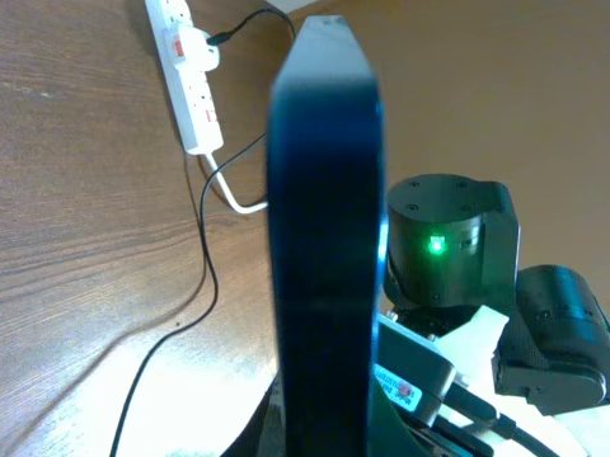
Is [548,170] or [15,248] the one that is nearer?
[15,248]

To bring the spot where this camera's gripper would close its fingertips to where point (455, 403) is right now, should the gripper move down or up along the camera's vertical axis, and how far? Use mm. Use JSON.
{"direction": "down", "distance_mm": 31}

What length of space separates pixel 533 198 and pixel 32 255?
78.8 centimetres

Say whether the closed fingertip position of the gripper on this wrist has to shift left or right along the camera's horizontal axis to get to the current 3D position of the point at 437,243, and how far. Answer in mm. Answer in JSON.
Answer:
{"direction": "right", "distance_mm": 64}

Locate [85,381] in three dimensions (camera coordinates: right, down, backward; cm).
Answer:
(-19.2, 13.5, -37.2)

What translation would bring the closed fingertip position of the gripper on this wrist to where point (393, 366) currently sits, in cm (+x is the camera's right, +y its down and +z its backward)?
(2.8, 1.6, -5.3)

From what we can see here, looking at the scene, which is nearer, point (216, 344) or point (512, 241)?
point (512, 241)

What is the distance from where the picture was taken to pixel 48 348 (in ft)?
1.144

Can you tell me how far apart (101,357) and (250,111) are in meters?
0.468

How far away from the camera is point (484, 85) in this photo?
777 mm

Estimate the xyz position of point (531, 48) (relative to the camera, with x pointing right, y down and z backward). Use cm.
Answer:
(42.1, -33.4, -73.7)

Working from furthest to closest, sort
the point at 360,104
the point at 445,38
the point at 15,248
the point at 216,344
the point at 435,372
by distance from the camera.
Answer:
the point at 445,38
the point at 216,344
the point at 15,248
the point at 435,372
the point at 360,104

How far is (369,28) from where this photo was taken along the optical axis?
33.71 inches

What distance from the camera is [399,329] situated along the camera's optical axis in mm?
159

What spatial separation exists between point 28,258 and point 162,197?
169mm

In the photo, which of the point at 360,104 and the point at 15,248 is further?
the point at 15,248

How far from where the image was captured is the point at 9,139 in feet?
1.151

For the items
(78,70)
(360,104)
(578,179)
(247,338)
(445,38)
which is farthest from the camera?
(445,38)

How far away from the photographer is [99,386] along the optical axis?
15.04 inches

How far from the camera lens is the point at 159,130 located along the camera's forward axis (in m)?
0.509

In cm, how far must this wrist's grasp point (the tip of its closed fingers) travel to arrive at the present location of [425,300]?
14.9

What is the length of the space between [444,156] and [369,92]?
83.5 centimetres

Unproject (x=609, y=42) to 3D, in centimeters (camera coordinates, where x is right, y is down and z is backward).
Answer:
(53.4, -32.7, -68.7)

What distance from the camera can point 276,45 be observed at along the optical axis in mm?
860

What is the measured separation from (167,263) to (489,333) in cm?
39.6

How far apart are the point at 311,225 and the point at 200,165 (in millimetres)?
549

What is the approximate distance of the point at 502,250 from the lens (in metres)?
0.212
